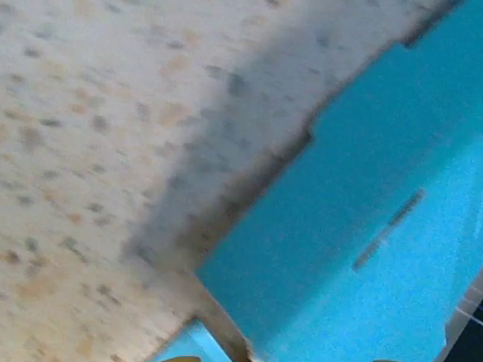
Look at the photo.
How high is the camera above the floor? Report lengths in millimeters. 62 mm.
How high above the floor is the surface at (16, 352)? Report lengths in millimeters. 0 mm.
